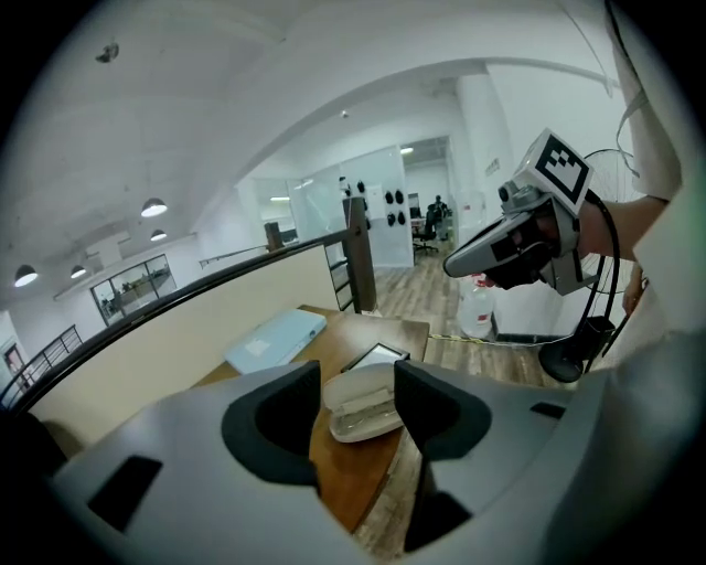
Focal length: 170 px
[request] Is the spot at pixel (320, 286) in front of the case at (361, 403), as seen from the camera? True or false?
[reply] false
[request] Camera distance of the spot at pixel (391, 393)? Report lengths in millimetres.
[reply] I'd say 320 mm.
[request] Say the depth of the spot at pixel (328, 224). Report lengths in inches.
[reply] Maybe 152 in.
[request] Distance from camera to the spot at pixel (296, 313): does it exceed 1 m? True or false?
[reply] false
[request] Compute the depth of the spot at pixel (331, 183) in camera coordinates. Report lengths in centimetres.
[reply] The spot at pixel (331, 183) sits about 343 cm away.
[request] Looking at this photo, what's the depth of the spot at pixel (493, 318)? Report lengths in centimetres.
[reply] It's roughly 133 cm from the lens.
